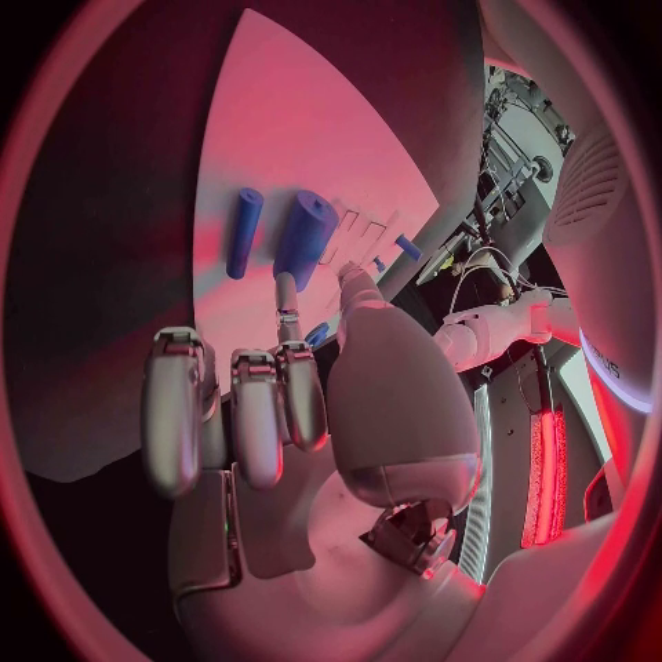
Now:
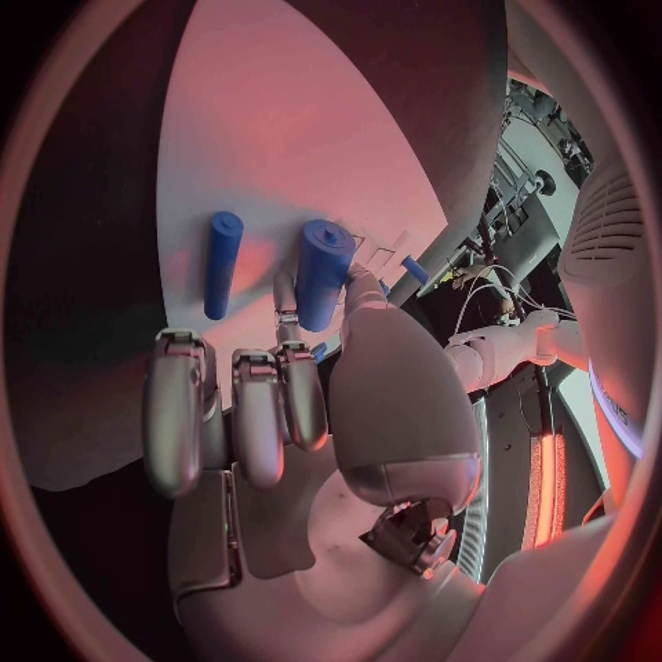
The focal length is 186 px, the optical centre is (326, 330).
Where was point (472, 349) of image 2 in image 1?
[466, 327]
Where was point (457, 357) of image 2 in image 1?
[451, 334]
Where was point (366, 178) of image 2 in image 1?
[358, 163]
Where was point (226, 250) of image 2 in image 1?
[250, 215]
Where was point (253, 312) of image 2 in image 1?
[266, 280]
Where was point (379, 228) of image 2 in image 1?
[373, 207]
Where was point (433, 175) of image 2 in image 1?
[419, 159]
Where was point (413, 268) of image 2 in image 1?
[407, 247]
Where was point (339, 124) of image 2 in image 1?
[335, 121]
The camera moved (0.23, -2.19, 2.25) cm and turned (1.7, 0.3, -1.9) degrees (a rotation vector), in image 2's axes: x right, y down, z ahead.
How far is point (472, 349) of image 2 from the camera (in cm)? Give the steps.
In image 1: (466, 327)
Lens distortion: too large to triangulate
Depth ≈ 32.2 cm
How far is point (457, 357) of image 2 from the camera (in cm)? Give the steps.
In image 1: (451, 334)
Lens distortion: too large to triangulate
Depth ≈ 31.8 cm
